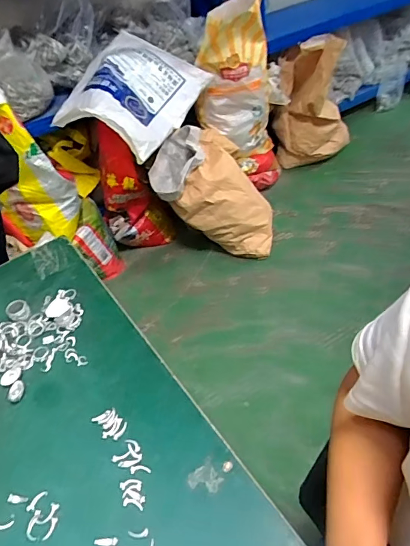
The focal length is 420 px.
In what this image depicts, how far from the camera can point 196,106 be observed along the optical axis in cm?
179.3

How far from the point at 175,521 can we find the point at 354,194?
1800mm

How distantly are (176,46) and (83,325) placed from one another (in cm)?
160.5

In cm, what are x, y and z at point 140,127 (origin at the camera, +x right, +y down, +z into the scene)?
(-22.3, -50.4, 144.9)

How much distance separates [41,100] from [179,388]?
1.476 m

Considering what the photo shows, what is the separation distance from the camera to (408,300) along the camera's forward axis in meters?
0.285

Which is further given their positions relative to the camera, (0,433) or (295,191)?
(295,191)

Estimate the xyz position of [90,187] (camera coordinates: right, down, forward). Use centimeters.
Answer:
(-49.4, -36.8, 179.9)

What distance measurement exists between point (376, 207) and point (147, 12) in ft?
4.672

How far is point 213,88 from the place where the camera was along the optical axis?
175.2 centimetres

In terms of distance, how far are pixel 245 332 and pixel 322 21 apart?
5.034 ft

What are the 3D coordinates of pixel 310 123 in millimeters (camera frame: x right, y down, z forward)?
(501, -715, 1990)

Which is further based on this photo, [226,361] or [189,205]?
[189,205]

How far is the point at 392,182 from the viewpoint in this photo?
1.949 metres

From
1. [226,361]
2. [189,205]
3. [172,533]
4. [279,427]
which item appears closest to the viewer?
[172,533]

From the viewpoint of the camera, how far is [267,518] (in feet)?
1.260

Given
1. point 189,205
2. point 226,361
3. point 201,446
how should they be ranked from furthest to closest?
1. point 189,205
2. point 226,361
3. point 201,446

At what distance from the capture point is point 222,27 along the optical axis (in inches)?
61.77

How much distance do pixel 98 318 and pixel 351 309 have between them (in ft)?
3.540

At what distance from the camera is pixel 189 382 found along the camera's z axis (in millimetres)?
1278

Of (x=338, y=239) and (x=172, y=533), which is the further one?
(x=338, y=239)

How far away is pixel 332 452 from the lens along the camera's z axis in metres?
0.381

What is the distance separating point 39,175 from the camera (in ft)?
4.618
